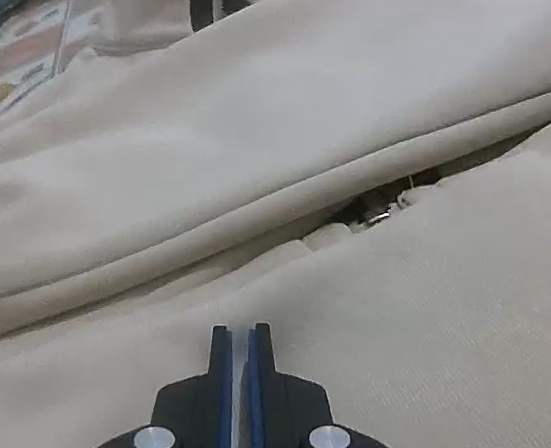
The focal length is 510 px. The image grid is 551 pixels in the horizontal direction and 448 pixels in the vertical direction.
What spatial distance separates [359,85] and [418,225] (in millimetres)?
76

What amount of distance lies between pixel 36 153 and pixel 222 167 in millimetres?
98

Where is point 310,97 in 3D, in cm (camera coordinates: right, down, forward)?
(1.4, -5.0, 19.8)

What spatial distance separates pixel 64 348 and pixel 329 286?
7.9 centimetres

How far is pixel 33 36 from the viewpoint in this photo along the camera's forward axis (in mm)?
484

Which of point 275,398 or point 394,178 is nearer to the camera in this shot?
point 275,398

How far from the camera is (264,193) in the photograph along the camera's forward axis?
161 mm

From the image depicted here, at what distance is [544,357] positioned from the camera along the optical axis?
10.3 cm

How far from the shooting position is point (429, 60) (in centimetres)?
18.8

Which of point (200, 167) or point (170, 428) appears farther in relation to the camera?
point (200, 167)

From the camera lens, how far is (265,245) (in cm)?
16.1

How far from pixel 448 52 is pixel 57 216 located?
16.3 centimetres

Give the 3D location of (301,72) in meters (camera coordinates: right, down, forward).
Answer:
(0.012, -0.065, 0.214)

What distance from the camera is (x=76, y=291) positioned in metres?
0.16

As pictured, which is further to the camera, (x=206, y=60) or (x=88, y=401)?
(x=206, y=60)

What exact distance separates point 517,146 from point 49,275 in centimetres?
16.4

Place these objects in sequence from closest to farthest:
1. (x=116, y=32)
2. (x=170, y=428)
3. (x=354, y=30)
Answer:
(x=170, y=428), (x=354, y=30), (x=116, y=32)

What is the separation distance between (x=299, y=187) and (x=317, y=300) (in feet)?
0.14

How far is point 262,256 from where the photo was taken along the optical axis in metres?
0.16

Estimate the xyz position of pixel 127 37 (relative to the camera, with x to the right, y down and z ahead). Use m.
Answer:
(-0.093, -0.119, 0.301)

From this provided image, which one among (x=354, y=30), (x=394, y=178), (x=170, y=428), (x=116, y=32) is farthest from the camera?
(x=116, y=32)

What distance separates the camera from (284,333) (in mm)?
124

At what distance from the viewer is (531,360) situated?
0.10 m
